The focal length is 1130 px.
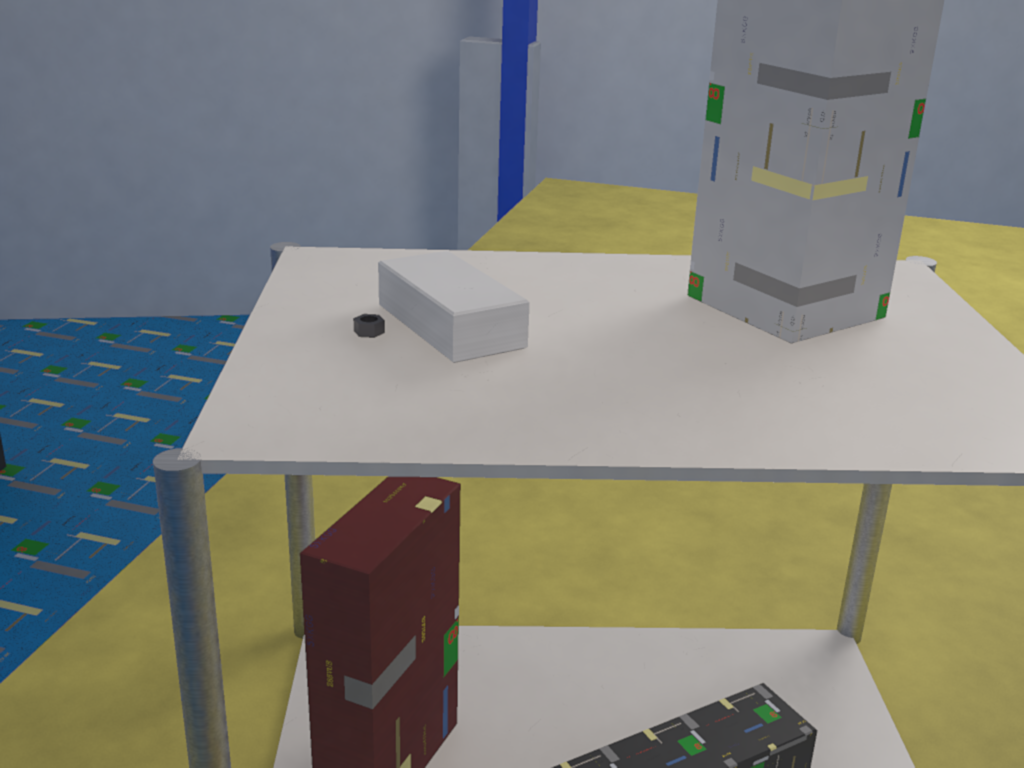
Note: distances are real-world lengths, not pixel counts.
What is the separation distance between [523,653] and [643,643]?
8.0 cm

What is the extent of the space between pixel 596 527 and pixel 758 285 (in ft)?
1.237

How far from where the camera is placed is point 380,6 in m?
2.735

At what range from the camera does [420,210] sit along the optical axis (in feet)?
9.722

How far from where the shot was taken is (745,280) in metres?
0.543

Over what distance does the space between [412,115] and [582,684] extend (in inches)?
92.27

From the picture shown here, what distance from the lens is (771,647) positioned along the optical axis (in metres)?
0.738

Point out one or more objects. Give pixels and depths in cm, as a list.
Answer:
- nut [369,325]: 51.6 cm
- box [384,627]: 54.4 cm

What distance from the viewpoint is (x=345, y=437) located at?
0.430m

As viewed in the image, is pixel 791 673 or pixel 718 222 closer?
pixel 718 222

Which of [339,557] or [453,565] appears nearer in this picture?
[339,557]

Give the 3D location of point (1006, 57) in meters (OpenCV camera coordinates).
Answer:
(1.317, -0.870, 2.999)

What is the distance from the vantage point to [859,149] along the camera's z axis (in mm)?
503

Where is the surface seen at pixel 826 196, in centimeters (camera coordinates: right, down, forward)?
(14.0, -8.4, 50.2)

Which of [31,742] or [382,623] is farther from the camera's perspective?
[31,742]

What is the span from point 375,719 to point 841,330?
297 millimetres

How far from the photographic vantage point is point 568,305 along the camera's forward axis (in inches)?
22.23

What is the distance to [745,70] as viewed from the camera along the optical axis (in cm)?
51.5
